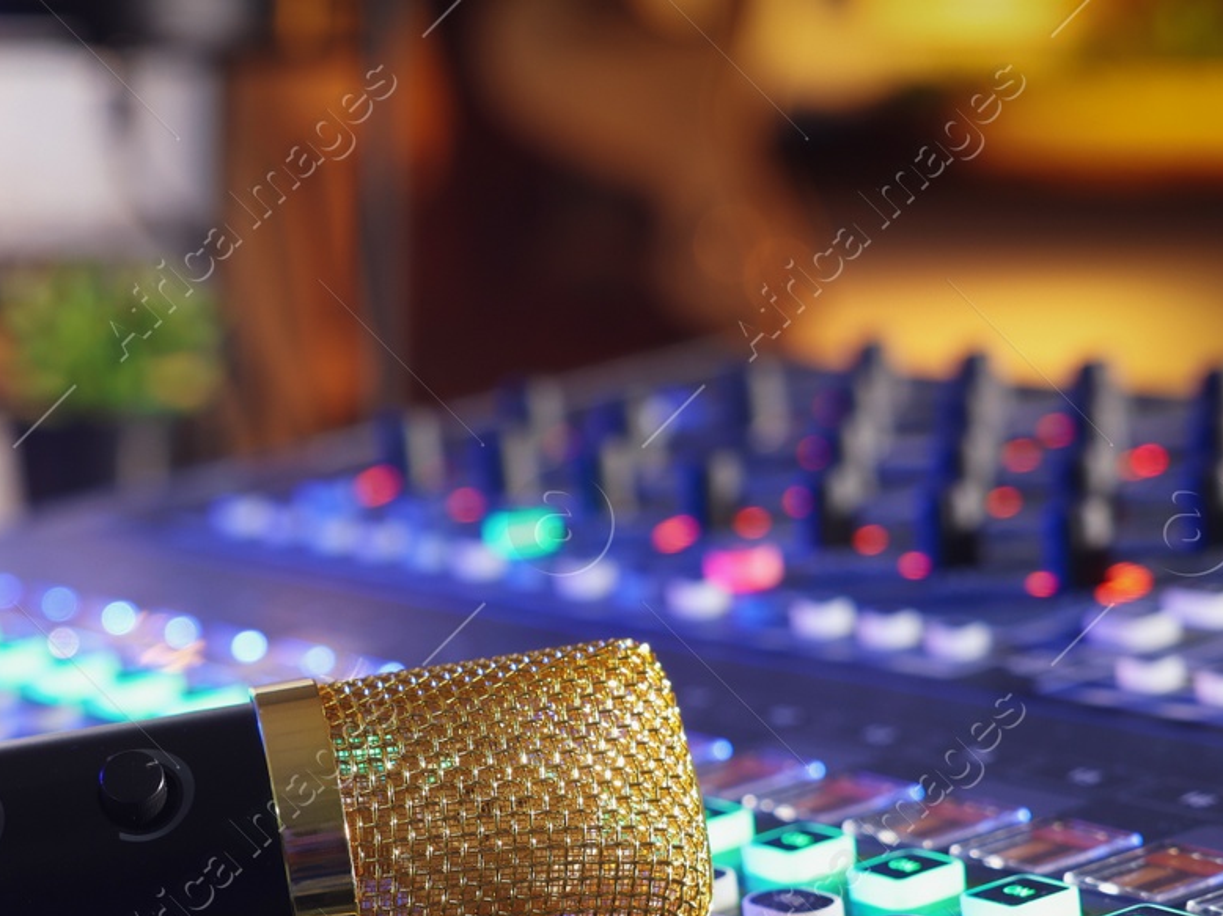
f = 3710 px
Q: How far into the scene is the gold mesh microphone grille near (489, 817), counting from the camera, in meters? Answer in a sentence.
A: Measured from the camera, the gold mesh microphone grille near (489, 817) is 0.543 meters away.
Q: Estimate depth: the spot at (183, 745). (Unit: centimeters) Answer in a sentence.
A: The range from the camera to the spot at (183, 745) is 54.7 centimeters.
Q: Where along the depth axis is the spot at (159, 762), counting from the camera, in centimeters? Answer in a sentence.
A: The spot at (159, 762) appears at a camera distance of 54.2 centimeters.
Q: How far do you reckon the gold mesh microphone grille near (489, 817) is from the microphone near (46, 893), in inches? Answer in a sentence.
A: Between the gold mesh microphone grille near (489, 817) and the microphone near (46, 893), the distance is 2.6 inches.
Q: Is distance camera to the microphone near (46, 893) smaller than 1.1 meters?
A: yes
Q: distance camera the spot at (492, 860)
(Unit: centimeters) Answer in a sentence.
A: Along the camera's viewing axis, the spot at (492, 860) is 54.4 centimeters out.
